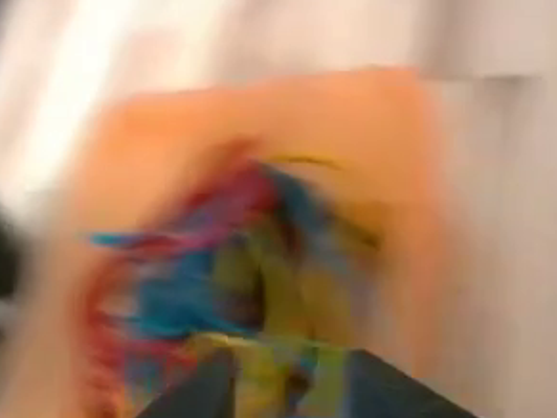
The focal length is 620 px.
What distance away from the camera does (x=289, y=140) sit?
216 mm

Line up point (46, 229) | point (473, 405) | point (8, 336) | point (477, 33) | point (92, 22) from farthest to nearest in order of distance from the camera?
point (92, 22) > point (46, 229) > point (8, 336) > point (477, 33) > point (473, 405)

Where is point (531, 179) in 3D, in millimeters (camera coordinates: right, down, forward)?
(85, -10, 219)

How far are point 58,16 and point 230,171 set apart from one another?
250 millimetres

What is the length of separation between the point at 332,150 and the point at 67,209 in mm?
96

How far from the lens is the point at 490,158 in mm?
228

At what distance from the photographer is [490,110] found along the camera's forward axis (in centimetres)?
23.7

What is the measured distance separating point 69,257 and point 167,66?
0.476 feet

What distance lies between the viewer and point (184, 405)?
7.9 cm

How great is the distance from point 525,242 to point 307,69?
0.125m

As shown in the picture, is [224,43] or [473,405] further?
[224,43]

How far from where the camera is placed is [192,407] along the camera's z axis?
0.078 m

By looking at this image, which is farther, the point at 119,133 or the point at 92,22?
the point at 92,22

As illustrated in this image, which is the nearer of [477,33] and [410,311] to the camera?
[410,311]

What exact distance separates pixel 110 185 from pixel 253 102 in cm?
6.7

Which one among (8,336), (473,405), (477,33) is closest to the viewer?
(473,405)

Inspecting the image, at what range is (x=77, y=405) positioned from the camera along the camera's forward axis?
203 millimetres

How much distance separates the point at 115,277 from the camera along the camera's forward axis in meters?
0.207

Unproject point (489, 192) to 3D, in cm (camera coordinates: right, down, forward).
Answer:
(7.3, -0.5, 22.3)

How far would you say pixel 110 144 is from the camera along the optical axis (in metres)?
0.233

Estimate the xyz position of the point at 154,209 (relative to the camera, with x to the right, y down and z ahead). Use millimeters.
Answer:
(-49, 1, 242)

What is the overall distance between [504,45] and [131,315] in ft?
0.561

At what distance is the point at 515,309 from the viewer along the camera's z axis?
0.201 meters
